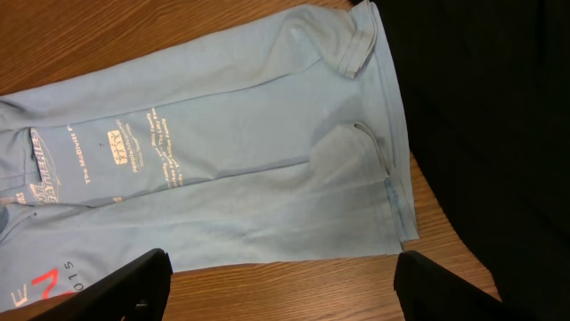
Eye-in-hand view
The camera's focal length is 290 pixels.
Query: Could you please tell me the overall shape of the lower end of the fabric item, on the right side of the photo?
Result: Roughly rectangular
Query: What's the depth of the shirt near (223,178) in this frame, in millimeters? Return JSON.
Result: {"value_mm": 320}
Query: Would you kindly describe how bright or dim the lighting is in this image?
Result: The lighting is somewhat dim, with the dark area on the right showing very little detail.
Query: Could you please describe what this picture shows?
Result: A light blue shirt with printed text lies partly folded on a wooden surface, with black gripper fingers at the bottom edge and a dark area on the right.
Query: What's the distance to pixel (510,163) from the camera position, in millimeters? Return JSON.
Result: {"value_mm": 242}
